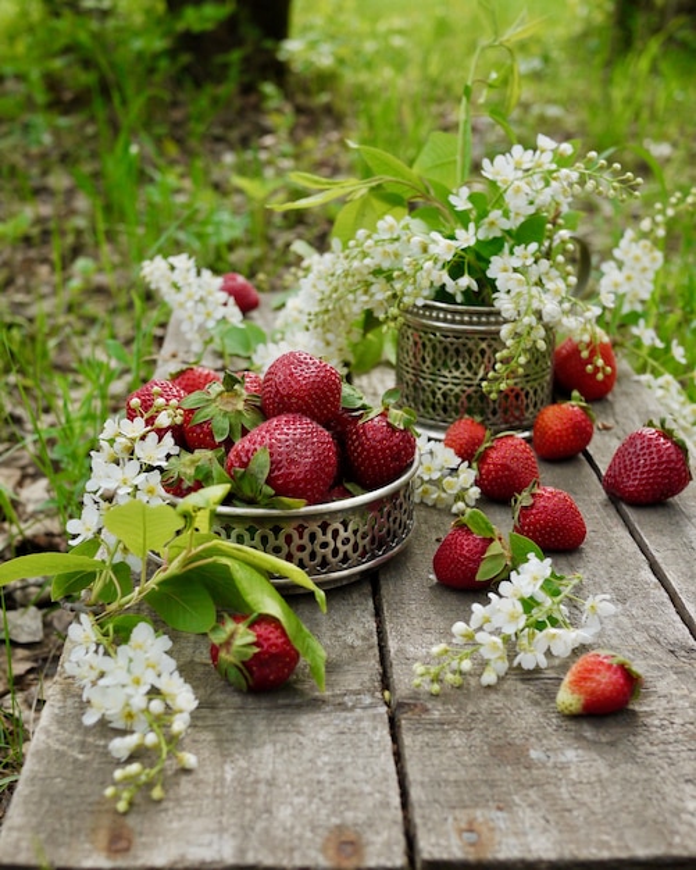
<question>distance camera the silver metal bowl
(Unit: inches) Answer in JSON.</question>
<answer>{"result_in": 31}</answer>
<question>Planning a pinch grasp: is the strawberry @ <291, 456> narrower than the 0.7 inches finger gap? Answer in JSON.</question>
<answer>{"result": false}</answer>
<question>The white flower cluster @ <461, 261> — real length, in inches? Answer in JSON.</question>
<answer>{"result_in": 8}</answer>
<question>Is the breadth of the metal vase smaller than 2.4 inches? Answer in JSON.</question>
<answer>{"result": false}</answer>
